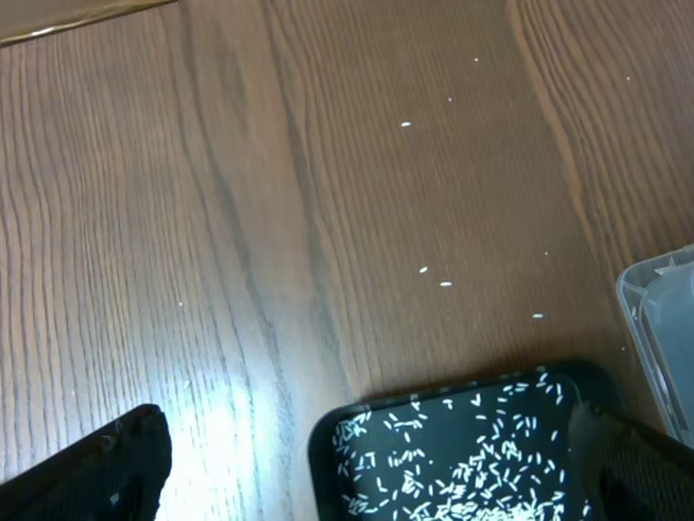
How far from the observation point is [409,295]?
13.13 inches

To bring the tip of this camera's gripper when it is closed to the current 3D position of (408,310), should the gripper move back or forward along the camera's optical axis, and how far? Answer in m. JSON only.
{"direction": "forward", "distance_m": 0.236}

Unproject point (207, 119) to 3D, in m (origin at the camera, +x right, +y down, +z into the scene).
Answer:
(-0.111, -0.113, 0.380)

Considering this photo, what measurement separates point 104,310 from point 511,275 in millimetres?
298

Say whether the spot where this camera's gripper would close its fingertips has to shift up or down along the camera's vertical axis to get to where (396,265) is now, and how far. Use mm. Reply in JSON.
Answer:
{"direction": "up", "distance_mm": 30}

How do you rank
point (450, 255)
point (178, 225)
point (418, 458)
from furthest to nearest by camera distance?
1. point (178, 225)
2. point (450, 255)
3. point (418, 458)

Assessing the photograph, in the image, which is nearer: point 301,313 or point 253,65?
point 301,313

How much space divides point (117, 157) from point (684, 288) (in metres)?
0.405

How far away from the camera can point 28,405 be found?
13.54 inches

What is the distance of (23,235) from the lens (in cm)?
37.3

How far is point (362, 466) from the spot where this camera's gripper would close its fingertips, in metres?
0.237

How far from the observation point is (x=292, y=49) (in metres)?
0.386

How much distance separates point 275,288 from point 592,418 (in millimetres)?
280

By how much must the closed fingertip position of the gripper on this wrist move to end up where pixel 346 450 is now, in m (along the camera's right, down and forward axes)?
(-0.003, 0.093, 0.217)

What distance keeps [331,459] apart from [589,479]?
0.253m

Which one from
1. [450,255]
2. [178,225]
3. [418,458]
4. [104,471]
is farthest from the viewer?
[178,225]

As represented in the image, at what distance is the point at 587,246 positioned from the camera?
0.328 metres

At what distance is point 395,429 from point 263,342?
4.30 inches

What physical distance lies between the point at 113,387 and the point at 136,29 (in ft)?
0.966

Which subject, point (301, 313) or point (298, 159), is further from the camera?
point (298, 159)

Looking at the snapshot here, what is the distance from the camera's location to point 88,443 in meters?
0.079

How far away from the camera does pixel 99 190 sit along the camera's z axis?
37.6 centimetres

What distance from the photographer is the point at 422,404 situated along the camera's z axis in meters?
0.313

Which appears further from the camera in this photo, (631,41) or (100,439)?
(631,41)

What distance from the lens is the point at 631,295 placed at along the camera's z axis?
31.4 cm

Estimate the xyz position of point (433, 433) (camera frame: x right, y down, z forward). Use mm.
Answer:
(57, 115, 309)

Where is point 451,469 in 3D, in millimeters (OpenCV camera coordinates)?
(69, 137, 303)
